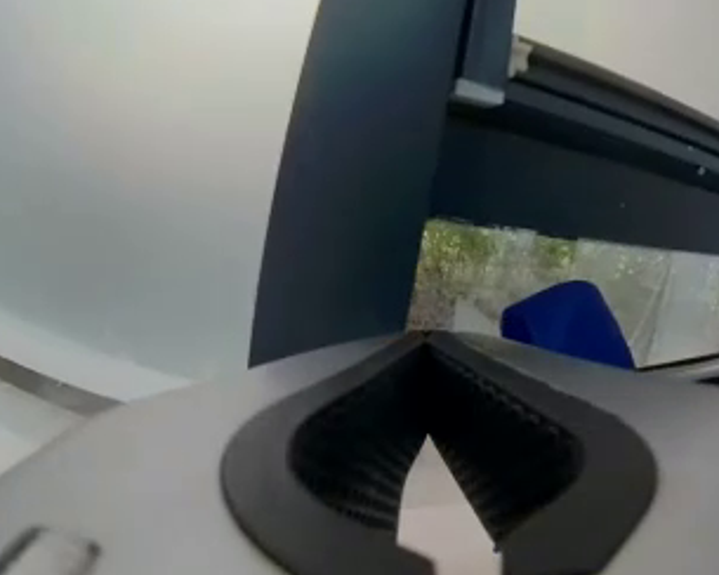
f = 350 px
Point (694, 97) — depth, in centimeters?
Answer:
44.3 centimeters
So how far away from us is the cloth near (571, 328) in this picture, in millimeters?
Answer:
191 millimeters
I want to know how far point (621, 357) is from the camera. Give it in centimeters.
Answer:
18.1 centimeters
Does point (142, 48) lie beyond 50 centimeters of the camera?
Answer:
no
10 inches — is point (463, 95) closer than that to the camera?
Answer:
yes
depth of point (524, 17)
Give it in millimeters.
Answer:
381 millimeters
